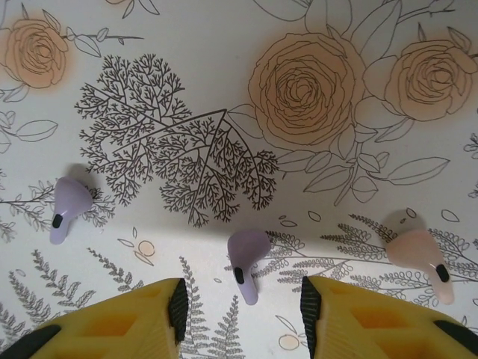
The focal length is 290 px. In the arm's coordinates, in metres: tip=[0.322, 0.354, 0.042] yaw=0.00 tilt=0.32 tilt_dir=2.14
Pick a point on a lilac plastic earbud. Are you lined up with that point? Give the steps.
Lilac plastic earbud: at (73, 200)
Where the gripper would land: (252, 265)
Gap right in the image: about -0.071 m
Gap up in the image: about 0.024 m
Image right, in the arm's axes = (cos(yaw), sin(yaw)) = (cos(0.00), sin(0.00)) = (1.000, 0.000)
Image up, in the arm's axes = (-sin(yaw), cos(yaw)) = (0.000, 1.000)
Move = gap right * image right + gap up * image up = -0.071 * (1.000, 0.000) + 0.024 * (0.000, 1.000) = (-0.071, 0.024) m
New position = tip + move = (0.322, 0.354) + (-0.071, 0.024) = (0.251, 0.378) m
Distance to move = sqrt((-0.071)^2 + 0.024^2) = 0.075 m
Lined up (within 0.02 m)? 0.075 >= 0.02, so no
